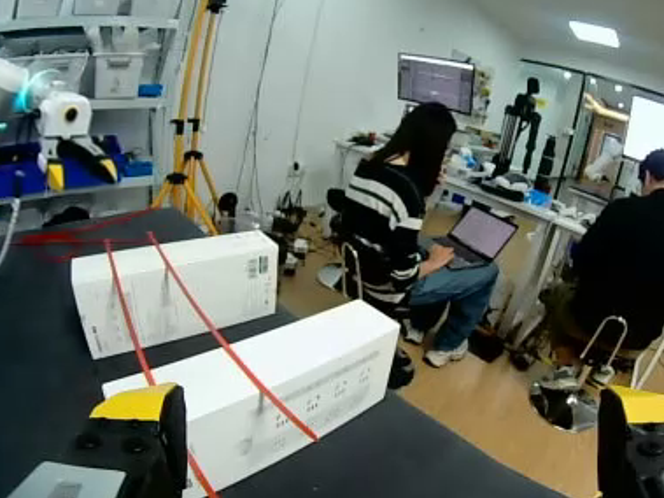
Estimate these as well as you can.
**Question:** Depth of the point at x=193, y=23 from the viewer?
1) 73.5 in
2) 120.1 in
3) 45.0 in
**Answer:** 1

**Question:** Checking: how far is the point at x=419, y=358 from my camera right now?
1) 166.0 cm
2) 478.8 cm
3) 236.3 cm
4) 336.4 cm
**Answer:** 1

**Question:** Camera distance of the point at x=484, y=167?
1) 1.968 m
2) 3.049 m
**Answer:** 1

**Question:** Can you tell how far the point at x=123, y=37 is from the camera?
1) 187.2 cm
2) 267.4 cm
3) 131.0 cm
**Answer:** 3

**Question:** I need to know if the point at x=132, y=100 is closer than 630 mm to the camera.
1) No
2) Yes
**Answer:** 1

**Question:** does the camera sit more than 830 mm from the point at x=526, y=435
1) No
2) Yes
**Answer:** 2

